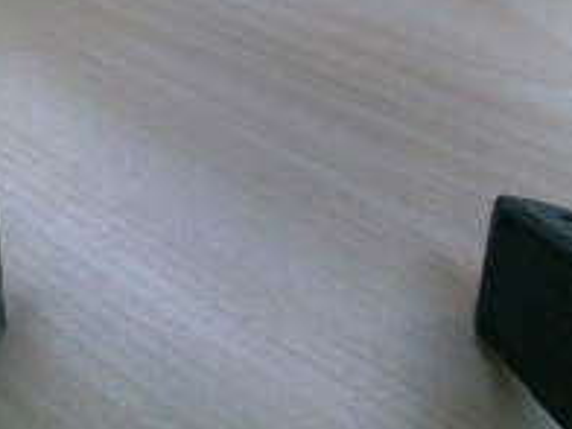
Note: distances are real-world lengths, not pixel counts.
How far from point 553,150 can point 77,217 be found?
3.51 inches

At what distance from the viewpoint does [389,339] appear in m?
0.11

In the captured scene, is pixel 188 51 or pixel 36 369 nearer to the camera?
pixel 36 369

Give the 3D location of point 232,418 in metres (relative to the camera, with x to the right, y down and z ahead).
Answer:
(-0.008, 0.031, 0.096)

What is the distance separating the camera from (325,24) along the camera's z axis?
0.14 metres

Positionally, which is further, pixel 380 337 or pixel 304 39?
pixel 304 39

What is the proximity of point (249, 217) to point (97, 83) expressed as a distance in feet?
0.14

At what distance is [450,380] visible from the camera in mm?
104

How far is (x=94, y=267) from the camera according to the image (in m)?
0.10

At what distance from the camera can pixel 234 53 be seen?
0.424ft

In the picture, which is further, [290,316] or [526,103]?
[526,103]

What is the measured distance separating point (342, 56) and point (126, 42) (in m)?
0.04

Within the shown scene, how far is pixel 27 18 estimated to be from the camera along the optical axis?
0.13 meters

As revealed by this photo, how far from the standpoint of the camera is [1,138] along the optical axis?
11.3 centimetres

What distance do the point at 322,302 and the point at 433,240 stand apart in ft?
0.08

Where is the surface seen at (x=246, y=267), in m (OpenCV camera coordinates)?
(-0.007, 0.009, 0.108)

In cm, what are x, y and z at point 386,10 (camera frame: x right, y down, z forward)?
(2.1, -4.4, 14.0)

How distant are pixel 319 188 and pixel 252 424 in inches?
1.69

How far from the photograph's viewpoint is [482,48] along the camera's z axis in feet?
0.45

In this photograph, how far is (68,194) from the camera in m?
0.11

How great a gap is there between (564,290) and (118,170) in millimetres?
73
